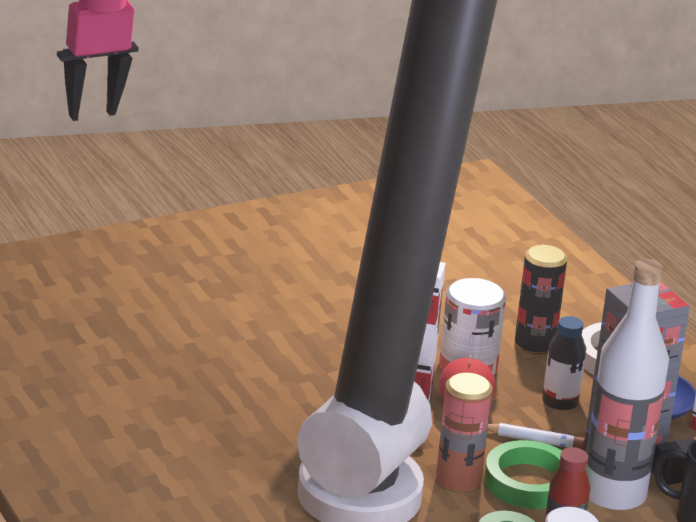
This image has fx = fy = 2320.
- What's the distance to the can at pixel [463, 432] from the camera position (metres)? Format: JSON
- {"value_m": 2.63}
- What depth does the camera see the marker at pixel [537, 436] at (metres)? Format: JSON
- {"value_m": 2.76}
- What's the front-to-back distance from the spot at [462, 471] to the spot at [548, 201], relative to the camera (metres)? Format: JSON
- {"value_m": 2.53}
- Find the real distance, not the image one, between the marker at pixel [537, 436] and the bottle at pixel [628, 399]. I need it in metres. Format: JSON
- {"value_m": 0.20}
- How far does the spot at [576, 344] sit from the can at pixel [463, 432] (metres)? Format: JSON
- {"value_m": 0.24}
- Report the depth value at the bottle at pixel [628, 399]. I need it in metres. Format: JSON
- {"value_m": 2.59}
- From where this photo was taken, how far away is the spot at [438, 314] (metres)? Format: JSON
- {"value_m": 2.76}
